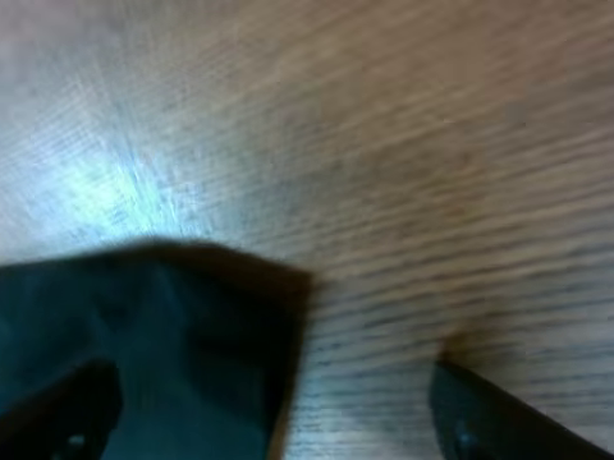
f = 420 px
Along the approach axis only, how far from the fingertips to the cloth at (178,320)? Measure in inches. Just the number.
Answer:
1.0
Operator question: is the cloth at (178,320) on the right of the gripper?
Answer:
No
